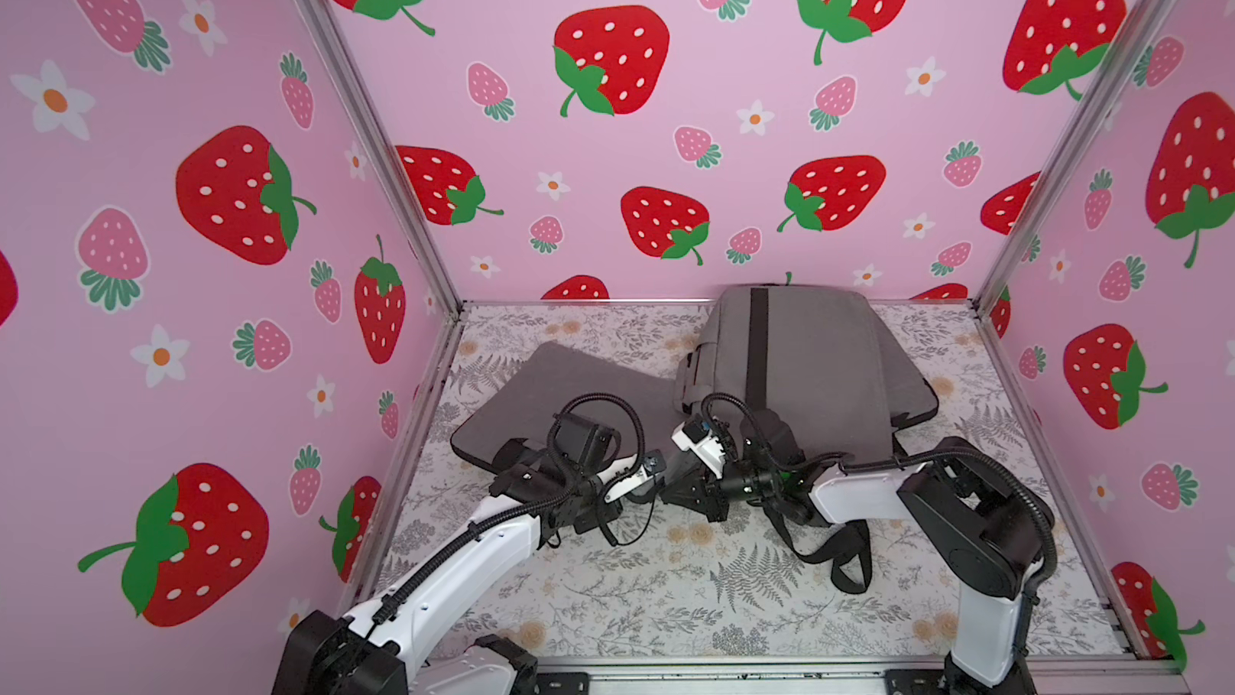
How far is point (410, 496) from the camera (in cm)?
96.4
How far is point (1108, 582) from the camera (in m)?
0.905
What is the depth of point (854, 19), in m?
0.836
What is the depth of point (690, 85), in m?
0.915
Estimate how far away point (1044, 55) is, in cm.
88.0
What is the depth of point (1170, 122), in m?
0.789
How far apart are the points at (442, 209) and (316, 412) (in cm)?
45.2
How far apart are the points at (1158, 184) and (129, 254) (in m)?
1.270
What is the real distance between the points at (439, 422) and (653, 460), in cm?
52.1
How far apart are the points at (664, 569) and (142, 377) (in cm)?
67.5
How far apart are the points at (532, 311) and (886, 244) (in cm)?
77.4
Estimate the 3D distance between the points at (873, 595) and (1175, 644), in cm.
41.2
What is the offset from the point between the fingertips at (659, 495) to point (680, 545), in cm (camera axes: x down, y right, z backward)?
9.1, 3.2, -4.0
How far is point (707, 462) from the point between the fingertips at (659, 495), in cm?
10.8
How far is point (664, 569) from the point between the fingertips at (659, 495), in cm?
12.2
